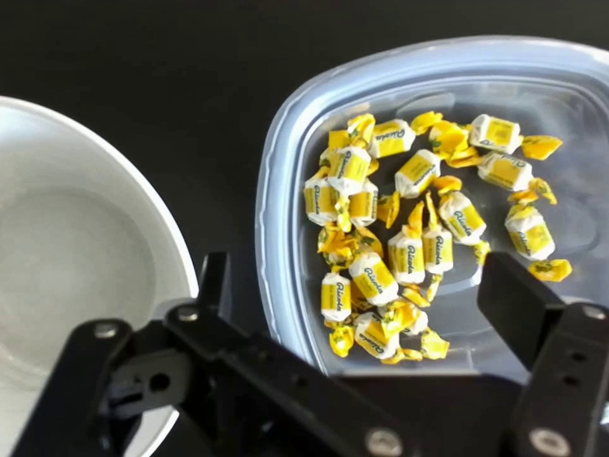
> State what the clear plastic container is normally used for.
Storing food or small items
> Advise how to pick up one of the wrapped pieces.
Grip it gently around the middle so the wrapper doesn't tear or twist open.
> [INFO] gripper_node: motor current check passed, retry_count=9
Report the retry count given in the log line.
The retry count is 9.
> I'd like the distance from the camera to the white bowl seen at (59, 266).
~232 millimetres
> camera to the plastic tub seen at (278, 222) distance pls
~203 millimetres
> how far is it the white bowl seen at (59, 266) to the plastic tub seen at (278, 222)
~120 millimetres
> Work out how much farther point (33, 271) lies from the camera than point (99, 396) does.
~146 millimetres
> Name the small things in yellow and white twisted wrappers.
Ricola candies
